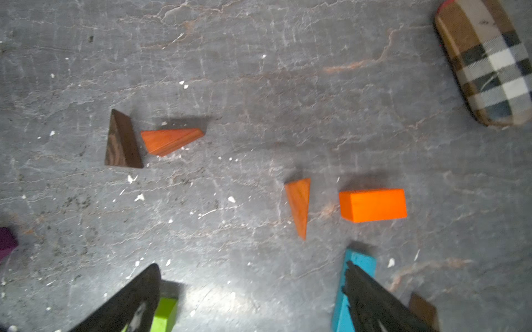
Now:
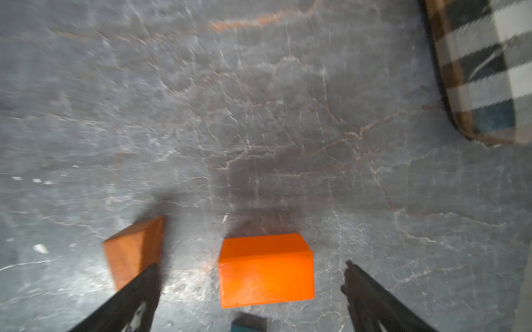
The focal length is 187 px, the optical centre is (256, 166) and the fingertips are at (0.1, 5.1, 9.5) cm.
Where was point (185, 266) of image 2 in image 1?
[315, 209]
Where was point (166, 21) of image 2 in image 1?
[300, 68]
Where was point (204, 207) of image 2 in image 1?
[326, 173]
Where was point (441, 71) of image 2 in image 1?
[462, 87]
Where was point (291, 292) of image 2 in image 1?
[392, 214]
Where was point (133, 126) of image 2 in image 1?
[283, 126]
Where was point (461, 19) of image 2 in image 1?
[471, 60]
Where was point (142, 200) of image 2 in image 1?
[289, 169]
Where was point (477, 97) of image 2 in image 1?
[487, 100]
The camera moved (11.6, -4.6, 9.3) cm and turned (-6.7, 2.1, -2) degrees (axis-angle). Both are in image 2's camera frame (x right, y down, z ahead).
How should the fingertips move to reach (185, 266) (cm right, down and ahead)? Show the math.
In image 1: (315, 209)
Lens distortion: small
With the camera's turn undone = (315, 209) rotated by (6.7, -2.1, 2) degrees = (305, 188)
Shift in x = 305 − 185 = 120 px
Pixels from centre = 305 − 256 = 49 px
Depth = (focal length × move right − pixels from centre × move ahead) / shift = (187 × 11.6 − 49 × 9.3) / 120 = (2169.2 − 455.7) / 120 = 1713.5 / 120 = 14.3 cm
Right of the camera ≈ -5.4 cm
Down from the camera ≈ 7.2 cm
Offset = (right, down, depth) − fingertips = (-5.4, 7.2, 14.3) − (0.1, 5.1, 9.5) = (-5.5, 2.1, 4.8) cm
Between the fingers? no
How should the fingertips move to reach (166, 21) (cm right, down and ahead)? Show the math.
In image 1: (300, 68)
Lens distortion: small
With the camera's turn undone = (300, 68) rotated by (6.7, -2.1, 2) degrees = (300, 41)
Shift in x = 300 − 166 = 134 px
Pixels from centre = 300 − 256 = 44 px
Depth = (focal length × move right − pixels from centre × move ahead) / shift = (187 × 11.6 − 44 × 9.3) / 134 = (2169.2 − 409.2) / 134 = 1760 / 134 = 13.1 cm
Right of the camera ≈ -6.3 cm
Down from the camera ≈ -9.5 cm
Offset = (right, down, depth) − fingertips = (-6.3, -9.5, 13.1) − (0.1, 5.1, 9.5) = (-6.4, -14.6, 3.6) cm
Between the fingers? no
